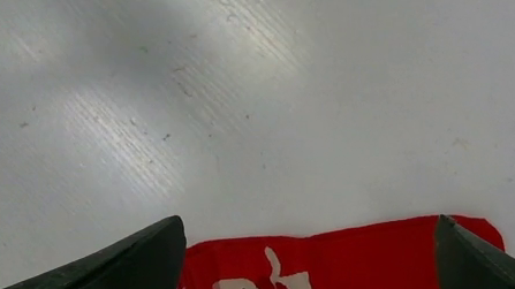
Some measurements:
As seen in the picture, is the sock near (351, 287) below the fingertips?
Yes.
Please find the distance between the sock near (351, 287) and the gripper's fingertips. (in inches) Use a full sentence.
Measured at the fingertips, my distance to the sock near (351, 287) is 7.8 inches.
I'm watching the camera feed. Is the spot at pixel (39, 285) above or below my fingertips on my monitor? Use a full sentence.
The spot at pixel (39, 285) appears below the fingertips in the 2D image.
